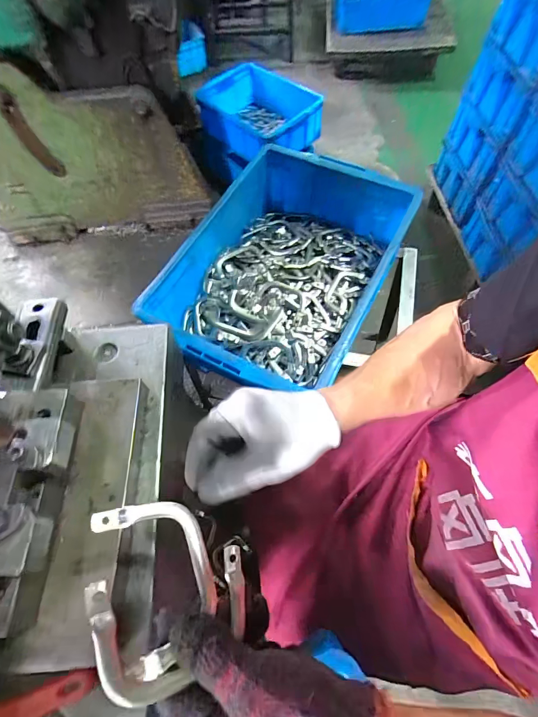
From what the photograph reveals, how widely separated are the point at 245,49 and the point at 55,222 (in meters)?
1.528

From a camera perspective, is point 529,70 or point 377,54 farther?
point 377,54

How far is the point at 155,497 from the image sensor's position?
1.263 feet

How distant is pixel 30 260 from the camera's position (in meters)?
1.562

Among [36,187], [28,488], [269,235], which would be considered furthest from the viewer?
[36,187]

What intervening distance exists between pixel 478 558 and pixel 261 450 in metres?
0.259

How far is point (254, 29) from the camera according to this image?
1.960 meters

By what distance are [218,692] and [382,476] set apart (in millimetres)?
335

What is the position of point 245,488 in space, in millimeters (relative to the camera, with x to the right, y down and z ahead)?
(-17, 97, 267)

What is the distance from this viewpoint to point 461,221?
1.299 metres

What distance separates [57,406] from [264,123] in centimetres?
164.7

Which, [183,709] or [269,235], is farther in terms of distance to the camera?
[269,235]

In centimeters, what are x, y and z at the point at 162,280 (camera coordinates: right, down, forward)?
(-18.7, -13.8, 62.8)

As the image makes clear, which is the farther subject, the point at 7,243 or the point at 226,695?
the point at 7,243

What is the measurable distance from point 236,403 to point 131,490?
0.659 feet

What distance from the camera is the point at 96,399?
0.400 metres

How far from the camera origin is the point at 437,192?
1.476 meters

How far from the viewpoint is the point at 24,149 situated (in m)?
1.324

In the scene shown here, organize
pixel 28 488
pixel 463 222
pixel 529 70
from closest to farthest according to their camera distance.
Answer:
pixel 28 488, pixel 529 70, pixel 463 222

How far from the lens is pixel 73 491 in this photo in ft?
1.192

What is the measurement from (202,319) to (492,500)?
56.5cm

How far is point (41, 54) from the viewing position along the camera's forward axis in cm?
110.0

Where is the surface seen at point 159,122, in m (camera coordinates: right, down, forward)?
(-0.384, -0.828, 1.247)
